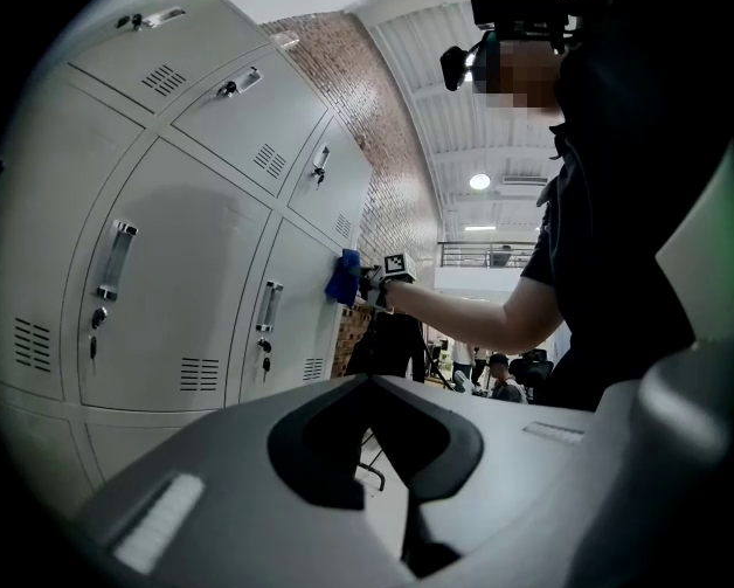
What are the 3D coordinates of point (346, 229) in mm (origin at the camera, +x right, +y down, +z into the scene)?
(-70, -219, 574)

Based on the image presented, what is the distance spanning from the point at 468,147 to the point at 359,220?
521.6 centimetres

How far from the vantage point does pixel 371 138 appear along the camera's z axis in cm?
157.1

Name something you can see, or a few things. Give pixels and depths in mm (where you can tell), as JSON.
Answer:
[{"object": "cloth", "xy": [343, 278], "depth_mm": 539}, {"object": "doors", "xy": [170, 285]}]

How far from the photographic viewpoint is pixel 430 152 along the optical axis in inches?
141.49

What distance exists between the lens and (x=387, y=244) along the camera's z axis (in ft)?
6.602

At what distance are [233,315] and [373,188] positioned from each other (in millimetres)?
1809

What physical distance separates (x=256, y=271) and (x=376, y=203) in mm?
1716

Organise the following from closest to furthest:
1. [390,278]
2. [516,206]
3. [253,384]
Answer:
[253,384], [390,278], [516,206]

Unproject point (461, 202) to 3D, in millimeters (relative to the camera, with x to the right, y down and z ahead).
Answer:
(2996, -2902, 4831)

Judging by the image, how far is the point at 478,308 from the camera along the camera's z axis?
1.133ft

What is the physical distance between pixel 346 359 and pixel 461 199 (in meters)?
5.789

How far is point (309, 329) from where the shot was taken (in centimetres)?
45.7

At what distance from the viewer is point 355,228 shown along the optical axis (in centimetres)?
62.2

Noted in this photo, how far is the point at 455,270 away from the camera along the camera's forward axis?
205.50 inches

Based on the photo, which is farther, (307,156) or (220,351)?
(307,156)

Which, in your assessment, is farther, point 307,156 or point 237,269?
point 307,156

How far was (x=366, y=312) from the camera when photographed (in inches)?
64.65
